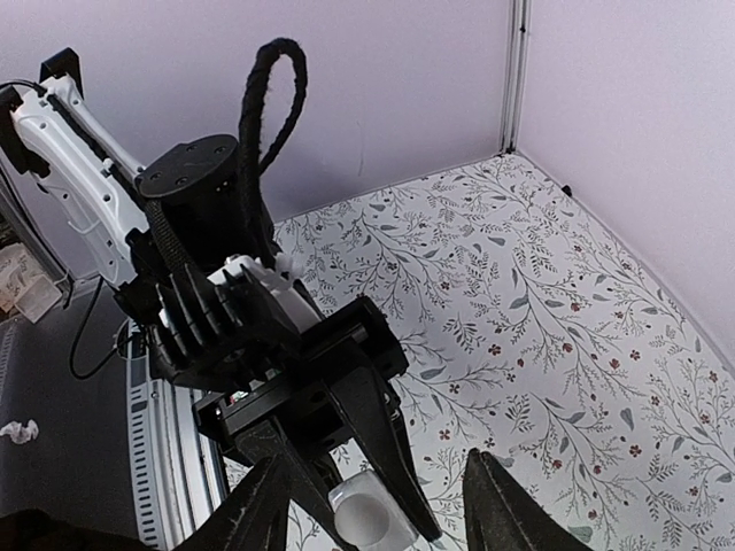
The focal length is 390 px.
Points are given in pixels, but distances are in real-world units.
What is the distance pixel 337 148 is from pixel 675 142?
597 mm

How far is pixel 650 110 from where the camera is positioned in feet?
1.51

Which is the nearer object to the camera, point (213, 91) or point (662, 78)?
point (662, 78)

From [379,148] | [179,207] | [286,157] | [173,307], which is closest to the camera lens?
[173,307]

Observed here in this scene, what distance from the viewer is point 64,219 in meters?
0.58

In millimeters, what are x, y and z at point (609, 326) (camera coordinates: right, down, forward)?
(352, 78, 496)

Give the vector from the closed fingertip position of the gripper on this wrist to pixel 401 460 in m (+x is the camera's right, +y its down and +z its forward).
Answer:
(0.011, 0.020, 0.045)

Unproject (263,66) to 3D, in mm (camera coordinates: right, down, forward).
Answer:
(-35, -69, 115)

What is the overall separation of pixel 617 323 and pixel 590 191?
0.29 m

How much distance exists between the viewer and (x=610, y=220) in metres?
0.64

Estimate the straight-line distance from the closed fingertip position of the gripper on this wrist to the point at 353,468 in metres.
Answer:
0.36

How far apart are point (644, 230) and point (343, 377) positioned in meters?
0.65

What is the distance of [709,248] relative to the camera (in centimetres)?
43.7

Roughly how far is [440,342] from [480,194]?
1.108 ft

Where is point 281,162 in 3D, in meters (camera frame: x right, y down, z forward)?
(-0.163, -0.208, 0.702)

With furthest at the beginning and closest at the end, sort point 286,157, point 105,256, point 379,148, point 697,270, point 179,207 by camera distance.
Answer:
point 379,148 → point 286,157 → point 697,270 → point 105,256 → point 179,207

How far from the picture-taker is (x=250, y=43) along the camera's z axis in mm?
530

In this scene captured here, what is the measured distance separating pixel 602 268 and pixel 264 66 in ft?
2.04

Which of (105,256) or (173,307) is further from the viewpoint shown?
(105,256)

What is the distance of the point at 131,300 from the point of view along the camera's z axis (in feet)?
1.47

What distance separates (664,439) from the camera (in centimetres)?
37.2

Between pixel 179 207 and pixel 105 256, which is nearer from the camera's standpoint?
pixel 179 207

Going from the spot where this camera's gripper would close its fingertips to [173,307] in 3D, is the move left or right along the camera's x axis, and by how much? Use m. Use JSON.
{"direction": "left", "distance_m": 0.051}

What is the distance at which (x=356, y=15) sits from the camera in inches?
21.91

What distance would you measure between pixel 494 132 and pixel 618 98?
1.127 ft

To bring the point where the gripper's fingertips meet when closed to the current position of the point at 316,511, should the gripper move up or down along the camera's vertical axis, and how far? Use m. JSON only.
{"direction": "down", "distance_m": 0.040}

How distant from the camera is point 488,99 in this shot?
2.501 feet
